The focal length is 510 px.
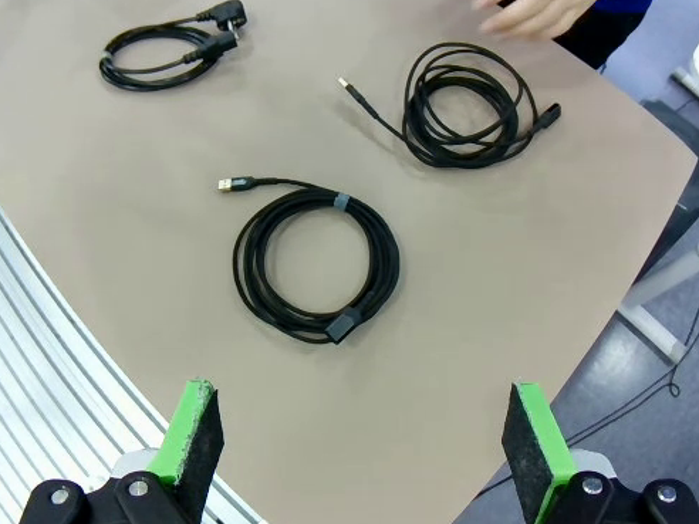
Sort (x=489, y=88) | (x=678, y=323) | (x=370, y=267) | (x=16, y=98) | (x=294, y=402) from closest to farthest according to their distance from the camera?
1. (x=294, y=402)
2. (x=370, y=267)
3. (x=489, y=88)
4. (x=16, y=98)
5. (x=678, y=323)

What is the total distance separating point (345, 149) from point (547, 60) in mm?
272

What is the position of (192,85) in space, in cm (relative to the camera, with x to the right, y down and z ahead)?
(-17.9, -20.1, 54.4)

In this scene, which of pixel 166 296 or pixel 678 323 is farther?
pixel 678 323

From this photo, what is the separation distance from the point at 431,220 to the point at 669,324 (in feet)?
3.984

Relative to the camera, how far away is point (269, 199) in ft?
1.627

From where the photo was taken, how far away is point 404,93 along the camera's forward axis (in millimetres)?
533

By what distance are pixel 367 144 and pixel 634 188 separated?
29.3cm

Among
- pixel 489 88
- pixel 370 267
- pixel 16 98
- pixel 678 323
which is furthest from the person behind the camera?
pixel 678 323

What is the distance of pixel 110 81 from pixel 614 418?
4.556 ft

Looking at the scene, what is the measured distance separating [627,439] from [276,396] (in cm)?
119.8

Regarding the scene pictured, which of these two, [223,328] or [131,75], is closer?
[223,328]

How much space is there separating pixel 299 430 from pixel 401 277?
166mm

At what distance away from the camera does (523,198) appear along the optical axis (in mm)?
492

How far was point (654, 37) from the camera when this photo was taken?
1674mm

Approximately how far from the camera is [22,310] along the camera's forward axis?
618 mm

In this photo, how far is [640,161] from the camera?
1.654 feet

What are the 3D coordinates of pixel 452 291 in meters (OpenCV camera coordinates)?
(0.094, 0.027, 0.463)

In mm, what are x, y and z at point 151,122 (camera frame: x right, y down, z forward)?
(-221, -156, 530)

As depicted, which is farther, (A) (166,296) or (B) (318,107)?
(B) (318,107)

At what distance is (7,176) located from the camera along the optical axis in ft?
1.697

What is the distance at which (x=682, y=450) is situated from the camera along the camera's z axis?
1.188m

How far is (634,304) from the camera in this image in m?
1.218
